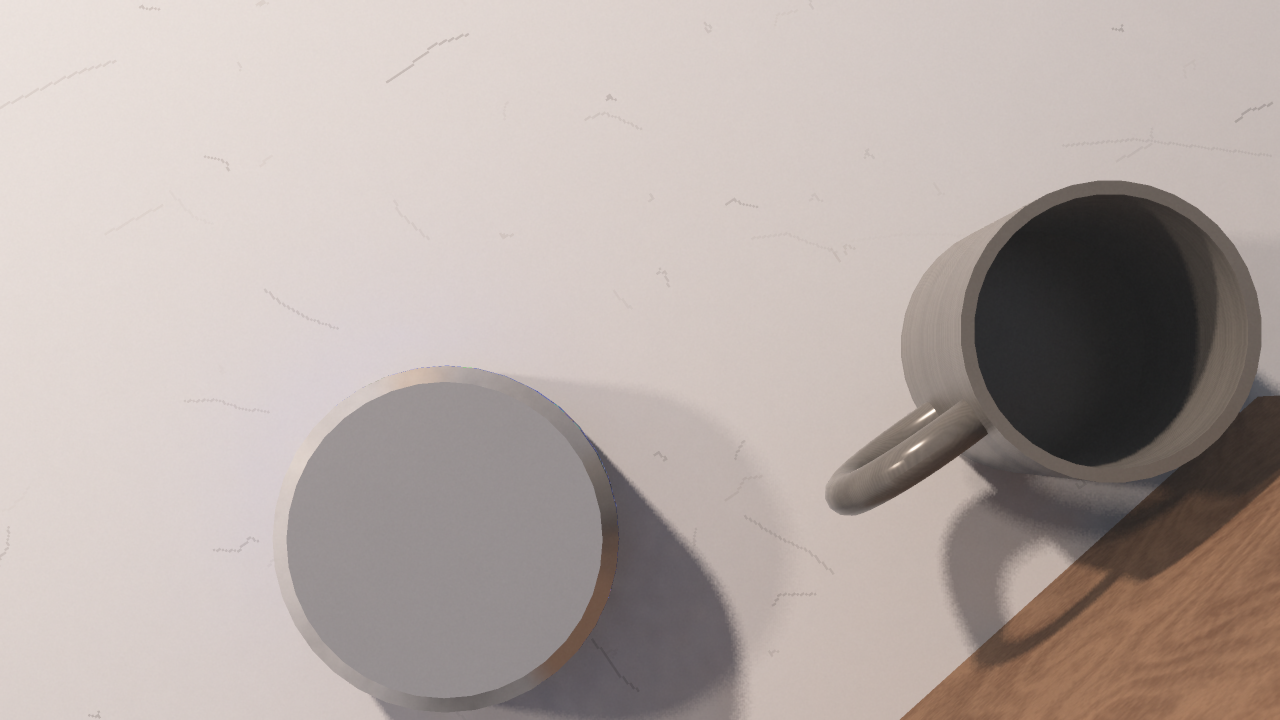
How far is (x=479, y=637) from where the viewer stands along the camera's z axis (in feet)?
1.670

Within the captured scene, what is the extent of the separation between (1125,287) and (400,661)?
0.210m

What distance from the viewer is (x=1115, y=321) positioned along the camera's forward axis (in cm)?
54.5

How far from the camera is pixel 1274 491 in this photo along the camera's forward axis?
1.502 ft

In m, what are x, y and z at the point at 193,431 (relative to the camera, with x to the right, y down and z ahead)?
(-0.116, 0.019, 0.544)

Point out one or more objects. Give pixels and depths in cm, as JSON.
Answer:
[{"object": "mug", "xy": [1070, 346], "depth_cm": 54.5}]

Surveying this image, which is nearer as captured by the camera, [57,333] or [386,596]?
[386,596]

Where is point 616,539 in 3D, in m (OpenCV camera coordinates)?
(-0.006, 0.044, 0.514)

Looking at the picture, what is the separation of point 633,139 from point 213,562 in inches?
6.12

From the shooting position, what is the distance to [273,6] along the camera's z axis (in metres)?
0.548

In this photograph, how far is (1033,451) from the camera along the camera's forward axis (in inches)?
17.92

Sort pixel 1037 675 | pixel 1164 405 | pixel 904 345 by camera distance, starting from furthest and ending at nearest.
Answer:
pixel 904 345
pixel 1164 405
pixel 1037 675

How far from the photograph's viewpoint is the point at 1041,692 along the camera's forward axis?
1.517ft

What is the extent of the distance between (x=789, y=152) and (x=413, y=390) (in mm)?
119

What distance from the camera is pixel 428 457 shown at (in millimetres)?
510

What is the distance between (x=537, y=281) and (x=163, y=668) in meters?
0.140

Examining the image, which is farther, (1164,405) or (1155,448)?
(1164,405)

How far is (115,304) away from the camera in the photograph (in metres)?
0.545
